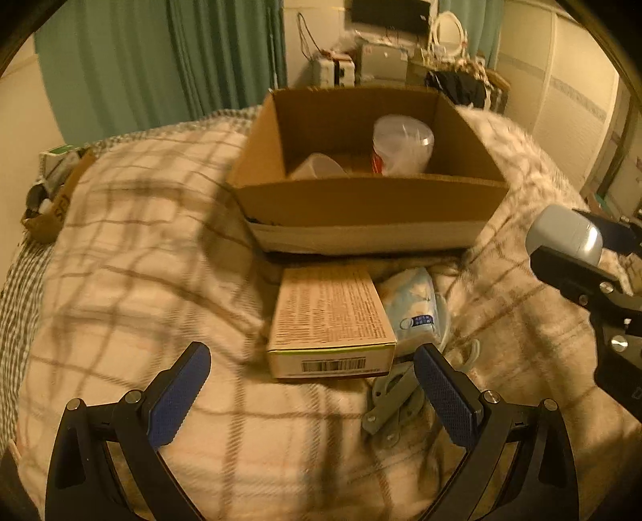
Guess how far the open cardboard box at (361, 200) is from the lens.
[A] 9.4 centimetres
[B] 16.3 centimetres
[B] 16.3 centimetres
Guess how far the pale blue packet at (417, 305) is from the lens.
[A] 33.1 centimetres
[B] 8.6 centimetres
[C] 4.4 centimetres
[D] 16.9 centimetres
[D] 16.9 centimetres
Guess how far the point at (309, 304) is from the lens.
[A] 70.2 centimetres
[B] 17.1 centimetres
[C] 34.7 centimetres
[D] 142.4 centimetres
[B] 17.1 centimetres
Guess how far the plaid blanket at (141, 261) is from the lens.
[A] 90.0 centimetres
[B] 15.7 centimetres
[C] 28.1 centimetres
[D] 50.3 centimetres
[B] 15.7 centimetres
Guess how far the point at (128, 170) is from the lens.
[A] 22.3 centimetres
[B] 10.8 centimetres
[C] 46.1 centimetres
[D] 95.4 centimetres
[A] 22.3 centimetres
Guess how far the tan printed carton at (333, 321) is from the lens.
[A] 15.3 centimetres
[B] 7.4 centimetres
[A] 15.3 centimetres
